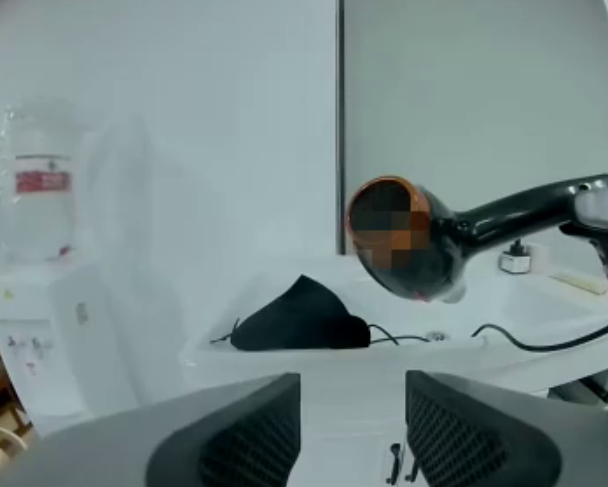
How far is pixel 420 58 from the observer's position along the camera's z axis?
32.81 inches

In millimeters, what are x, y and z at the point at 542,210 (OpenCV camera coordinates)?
(175, -26, 146)

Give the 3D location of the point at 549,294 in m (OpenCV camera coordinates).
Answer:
(0.655, 0.141, 0.519)

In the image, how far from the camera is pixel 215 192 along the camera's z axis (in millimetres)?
847

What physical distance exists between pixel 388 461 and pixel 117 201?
44.51 inches

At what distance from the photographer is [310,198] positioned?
80.2 cm

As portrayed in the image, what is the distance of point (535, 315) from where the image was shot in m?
0.530

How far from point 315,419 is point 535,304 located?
0.655 m

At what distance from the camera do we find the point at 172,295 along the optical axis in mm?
922

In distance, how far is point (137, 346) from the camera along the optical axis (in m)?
0.978

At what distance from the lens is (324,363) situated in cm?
35.3

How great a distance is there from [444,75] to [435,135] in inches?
10.11

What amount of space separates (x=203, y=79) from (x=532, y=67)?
4.381 ft

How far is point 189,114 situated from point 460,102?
3.251 feet

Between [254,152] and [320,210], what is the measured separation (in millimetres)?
277

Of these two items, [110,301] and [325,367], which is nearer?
[325,367]

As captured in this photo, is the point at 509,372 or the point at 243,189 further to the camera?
the point at 243,189

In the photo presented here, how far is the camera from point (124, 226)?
915mm

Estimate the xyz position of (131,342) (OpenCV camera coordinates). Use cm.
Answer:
(-71.3, 39.8, 97.9)

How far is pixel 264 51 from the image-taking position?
76.3 cm

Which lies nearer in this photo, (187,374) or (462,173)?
(187,374)
